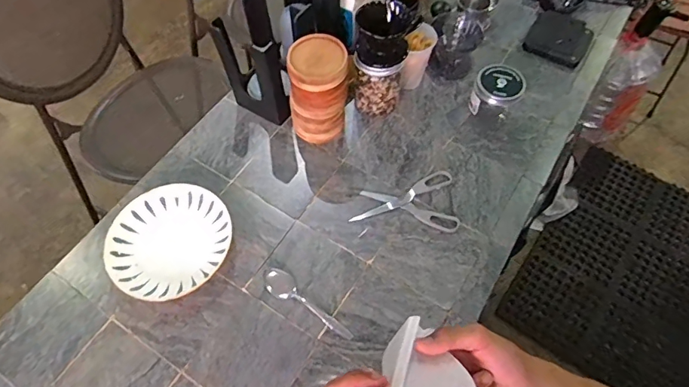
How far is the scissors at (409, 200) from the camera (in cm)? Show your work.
Opposite edges: (351, 218), (458, 229)
Real span parallel to the image plane ≈ 19.0 cm
Apparent span = √((458 − 351)² + (229 − 218)²) = 108 px
Focal length ≈ 450 px
Depth = focal length × real span ÷ apparent span = 450 × 19.0 ÷ 108 = 79.2 cm
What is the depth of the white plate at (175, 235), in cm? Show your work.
Opposite edges: (104, 242), (230, 242)
Real span parallel to the image plane ≈ 21.2 cm
Apparent span = 230 − 104 = 126 px
Depth = focal length × real span ÷ apparent span = 450 × 21.2 ÷ 126 = 75.7 cm
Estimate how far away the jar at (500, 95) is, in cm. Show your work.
Opposite edges: (471, 91), (525, 91)
Real span parallel to the image plane ≈ 10.4 cm
Apparent span = 525 − 471 = 54 px
Depth = focal length × real span ÷ apparent span = 450 × 10.4 ÷ 54 = 86.7 cm
